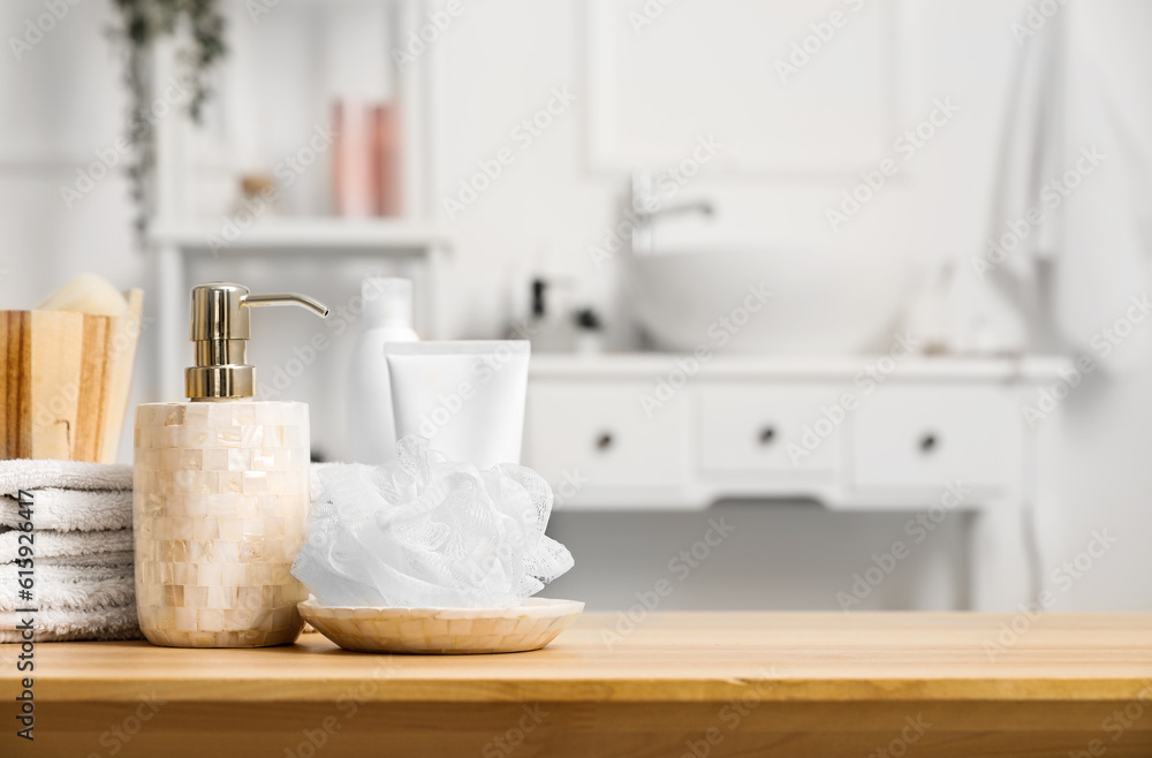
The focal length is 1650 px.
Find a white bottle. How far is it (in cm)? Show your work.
Pixel: (376, 369)
Opposite edges: (364, 461), (389, 279)
Span in the image = sqrt((389 - 364)^2 + (461 - 279)^2) = 184 px
Physical span: about 10.2 cm
Depth = focal length * physical span / span in the image = 1650 * 10.2 / 184 = 91.5 cm
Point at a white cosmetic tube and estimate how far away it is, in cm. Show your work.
Pixel: (462, 396)
Opposite edges: (385, 358), (523, 423)
Span in the image = sqrt((523 - 385)^2 + (423 - 358)^2) = 153 px
Physical span: about 8.2 cm
Depth = focal length * physical span / span in the image = 1650 * 8.2 / 153 = 88.4 cm
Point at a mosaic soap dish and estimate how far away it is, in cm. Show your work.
Pixel: (442, 627)
Opposite edges: (304, 620), (574, 620)
Span in the image = 574 - 304 = 270 px
Physical span: about 12.5 cm
Depth = focal length * physical span / span in the image = 1650 * 12.5 / 270 = 76.4 cm
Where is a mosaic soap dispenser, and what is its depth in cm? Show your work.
Pixel: (222, 493)
Opposite edges: (212, 645), (229, 286)
Span in the image = sqrt((229 - 212)^2 + (645 - 286)^2) = 359 px
Physical span: about 17.4 cm
Depth = focal length * physical span / span in the image = 1650 * 17.4 / 359 = 80.0 cm
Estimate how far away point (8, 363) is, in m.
0.858
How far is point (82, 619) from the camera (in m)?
0.825
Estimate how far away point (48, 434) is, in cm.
87.9
